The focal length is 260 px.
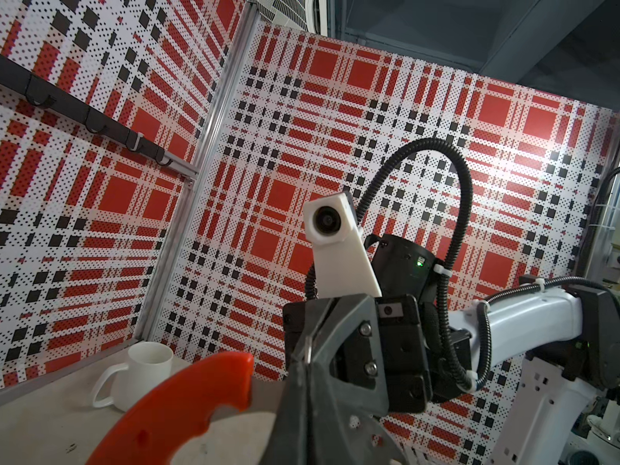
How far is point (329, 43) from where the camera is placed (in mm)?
748

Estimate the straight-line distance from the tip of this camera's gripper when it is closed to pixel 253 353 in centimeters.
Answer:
70.1

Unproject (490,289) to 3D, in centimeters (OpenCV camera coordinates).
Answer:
(45.6, 13.4, 66.8)

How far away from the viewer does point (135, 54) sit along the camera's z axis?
1.575ft

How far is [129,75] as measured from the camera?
0.48 m

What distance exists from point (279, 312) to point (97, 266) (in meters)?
0.43

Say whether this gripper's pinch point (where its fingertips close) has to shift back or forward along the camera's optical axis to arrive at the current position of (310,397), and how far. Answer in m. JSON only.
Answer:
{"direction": "back", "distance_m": 0.019}

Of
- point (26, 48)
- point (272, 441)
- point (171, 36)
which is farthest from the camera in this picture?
point (171, 36)

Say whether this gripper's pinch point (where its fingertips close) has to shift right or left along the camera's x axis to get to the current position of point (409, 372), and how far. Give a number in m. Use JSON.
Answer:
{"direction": "right", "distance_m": 0.066}

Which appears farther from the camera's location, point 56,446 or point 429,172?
point 429,172

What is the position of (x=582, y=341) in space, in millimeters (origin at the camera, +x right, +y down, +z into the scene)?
(337, 126, 329)

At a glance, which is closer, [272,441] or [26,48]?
[272,441]

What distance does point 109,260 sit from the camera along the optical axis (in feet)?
1.93

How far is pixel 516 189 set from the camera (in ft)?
2.21

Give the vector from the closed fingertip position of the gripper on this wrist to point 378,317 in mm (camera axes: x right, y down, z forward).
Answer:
(51, 7, 96)

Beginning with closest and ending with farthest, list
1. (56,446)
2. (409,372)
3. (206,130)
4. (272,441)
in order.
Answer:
(272,441) → (409,372) → (56,446) → (206,130)

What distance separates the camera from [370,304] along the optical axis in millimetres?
173

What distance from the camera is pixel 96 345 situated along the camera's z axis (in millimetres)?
621

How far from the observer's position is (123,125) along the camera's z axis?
0.46 metres

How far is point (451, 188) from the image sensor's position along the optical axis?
0.69 metres

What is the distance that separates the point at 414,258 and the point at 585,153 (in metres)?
0.75

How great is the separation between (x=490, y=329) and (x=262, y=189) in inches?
23.95

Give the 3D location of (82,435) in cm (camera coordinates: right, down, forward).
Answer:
(-35.5, 29.5, 40.6)

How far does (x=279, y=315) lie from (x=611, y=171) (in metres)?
0.89

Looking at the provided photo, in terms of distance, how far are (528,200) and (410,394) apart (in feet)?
2.38

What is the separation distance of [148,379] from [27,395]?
0.18 m
